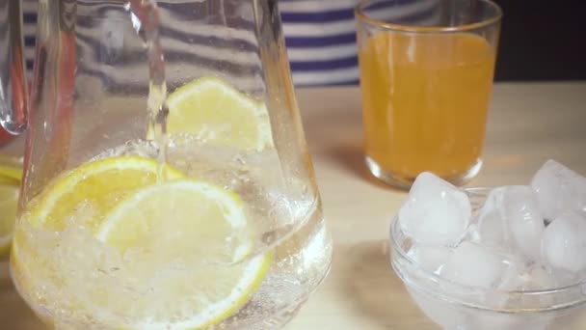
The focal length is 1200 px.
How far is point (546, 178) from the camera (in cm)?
53.6
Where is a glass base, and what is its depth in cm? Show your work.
Location: (410, 179)
Edges: (370, 172), (475, 176)
Apparent span = √((475 − 370)² + (176 − 172)²) = 105 px
Real span ≈ 5.5 cm
Distance = focal length × real span / apparent span = 1200 × 5.5 / 105 = 62.9 cm
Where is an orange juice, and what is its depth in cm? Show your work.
Location: (425, 101)
Edges: (412, 178), (431, 34)
Apparent span = √((431 − 412)² + (178 − 34)²) = 145 px
Real span ≈ 7.4 cm
Distance = focal length × real span / apparent span = 1200 × 7.4 / 145 = 61.2 cm
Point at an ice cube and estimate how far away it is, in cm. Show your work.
Location: (523, 219)
Edges: (514, 186), (535, 259)
Apparent span = √((535 − 514)² + (259 − 186)²) = 76 px
Real span ≈ 3.3 cm
Distance = focal length × real span / apparent span = 1200 × 3.3 / 76 = 52.1 cm
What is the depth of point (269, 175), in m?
0.502
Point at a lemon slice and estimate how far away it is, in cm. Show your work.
Location: (94, 191)
Edges: (29, 218), (168, 166)
Apparent span = √((168 − 29)² + (218 − 166)²) = 148 px
Real span ≈ 6.1 cm
Distance = focal length × real span / apparent span = 1200 × 6.1 / 148 = 49.5 cm
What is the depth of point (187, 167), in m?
0.501
